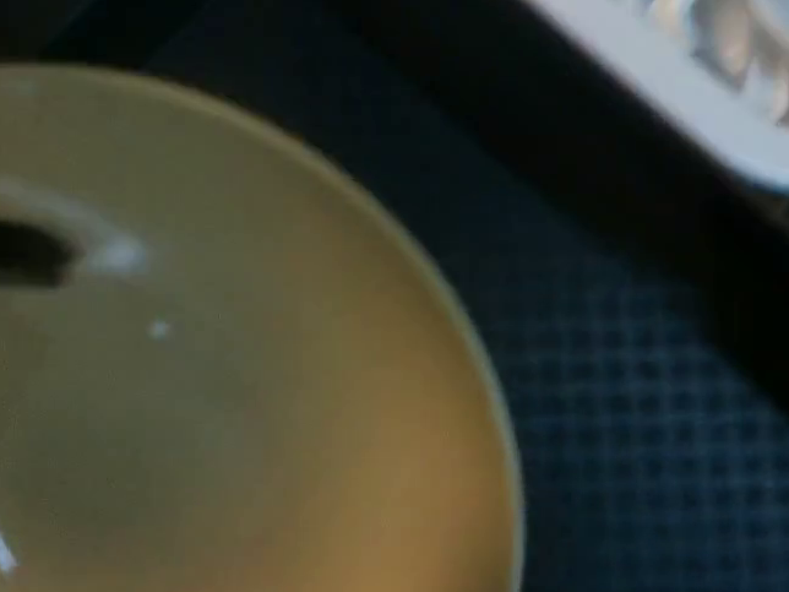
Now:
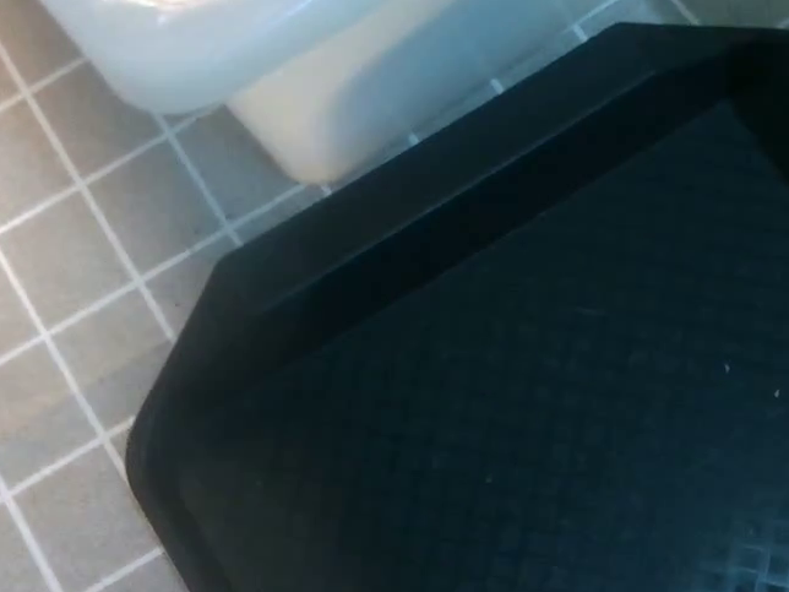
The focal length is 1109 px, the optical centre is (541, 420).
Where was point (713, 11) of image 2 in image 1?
out of view
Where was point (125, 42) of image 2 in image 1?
out of view
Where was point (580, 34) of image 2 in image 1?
out of view
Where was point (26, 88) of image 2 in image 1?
out of view
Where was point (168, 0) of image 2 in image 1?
out of view
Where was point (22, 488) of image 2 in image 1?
out of view
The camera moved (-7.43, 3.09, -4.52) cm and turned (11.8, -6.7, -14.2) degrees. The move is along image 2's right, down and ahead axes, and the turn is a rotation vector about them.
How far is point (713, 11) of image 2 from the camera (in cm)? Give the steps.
In image 1: out of view, so can't triangulate
Depth ≈ 44.7 cm
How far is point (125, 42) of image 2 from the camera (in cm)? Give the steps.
In image 1: out of view, so can't triangulate
Depth ≈ 28.3 cm
